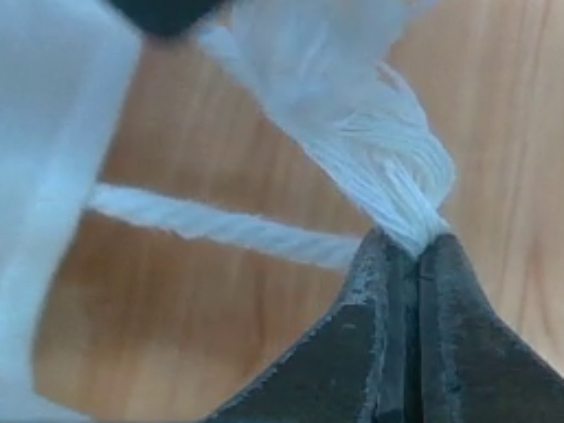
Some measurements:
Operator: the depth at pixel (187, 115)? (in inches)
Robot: Depth: 9.7 inches.
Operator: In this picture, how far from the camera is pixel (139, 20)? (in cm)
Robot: Maybe 10.0 centimeters.
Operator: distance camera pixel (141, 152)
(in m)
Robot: About 0.244 meters from the camera.
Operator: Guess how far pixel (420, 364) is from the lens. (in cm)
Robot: 9.4 centimeters or so.
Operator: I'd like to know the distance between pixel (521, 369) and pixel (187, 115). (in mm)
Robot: Roughly 166 millimeters in a straight line.
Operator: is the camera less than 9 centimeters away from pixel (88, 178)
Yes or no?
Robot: no
